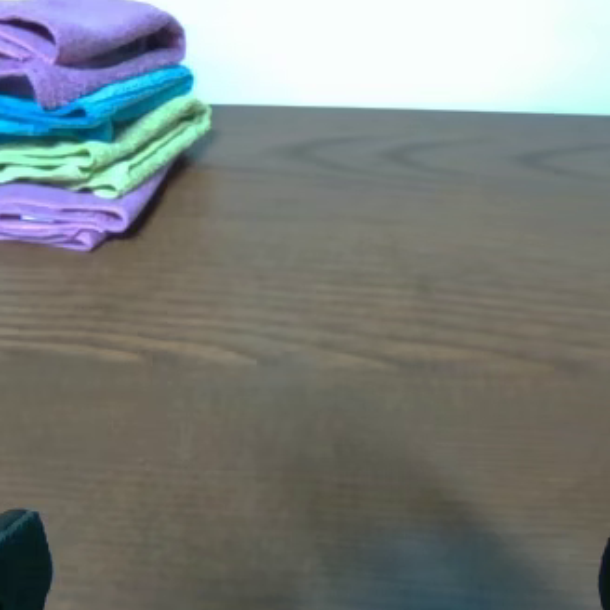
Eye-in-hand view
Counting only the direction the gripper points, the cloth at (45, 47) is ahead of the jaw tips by 32.9cm.
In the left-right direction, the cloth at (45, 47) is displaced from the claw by 16.7cm left.
